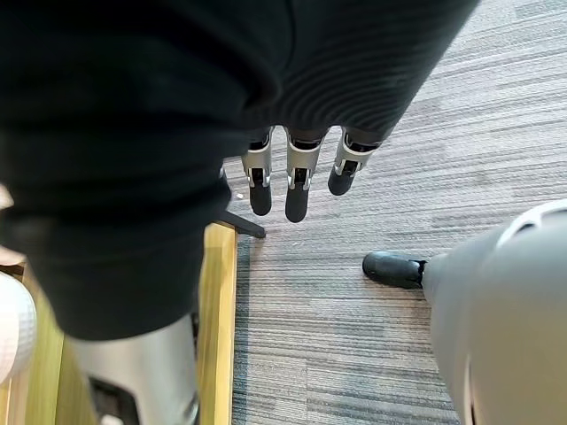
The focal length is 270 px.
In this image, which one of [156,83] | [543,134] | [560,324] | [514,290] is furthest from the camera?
[543,134]

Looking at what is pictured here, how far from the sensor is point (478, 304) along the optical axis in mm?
136

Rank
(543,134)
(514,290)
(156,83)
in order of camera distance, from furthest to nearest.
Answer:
(543,134), (514,290), (156,83)

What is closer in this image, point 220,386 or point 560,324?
point 560,324

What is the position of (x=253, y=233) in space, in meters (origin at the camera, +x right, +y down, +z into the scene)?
(-0.047, 0.022, 0.579)

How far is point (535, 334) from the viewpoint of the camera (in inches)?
4.17

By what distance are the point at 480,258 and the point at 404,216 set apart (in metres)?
0.389

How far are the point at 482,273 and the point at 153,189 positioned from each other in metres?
0.164

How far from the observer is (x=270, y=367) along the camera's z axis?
0.562 meters

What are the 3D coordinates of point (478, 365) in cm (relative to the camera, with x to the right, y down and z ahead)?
(10.0, 7.0, 13.0)

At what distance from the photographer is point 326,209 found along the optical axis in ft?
1.880

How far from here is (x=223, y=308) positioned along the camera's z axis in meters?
0.517

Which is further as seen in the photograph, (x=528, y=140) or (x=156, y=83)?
(x=528, y=140)

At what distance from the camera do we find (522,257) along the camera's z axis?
0.124 meters

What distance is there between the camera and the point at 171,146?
0.138 ft

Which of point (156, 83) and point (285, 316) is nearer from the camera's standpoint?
point (156, 83)

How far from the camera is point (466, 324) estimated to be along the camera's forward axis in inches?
5.59

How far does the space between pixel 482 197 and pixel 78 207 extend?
1.932ft

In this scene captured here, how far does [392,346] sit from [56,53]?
1.873ft

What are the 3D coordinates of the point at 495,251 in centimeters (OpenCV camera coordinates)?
(11.5, 1.5, 13.9)

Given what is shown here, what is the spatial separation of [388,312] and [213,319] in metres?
0.329

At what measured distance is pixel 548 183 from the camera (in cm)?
44.0

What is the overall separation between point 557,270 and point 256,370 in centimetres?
57.3
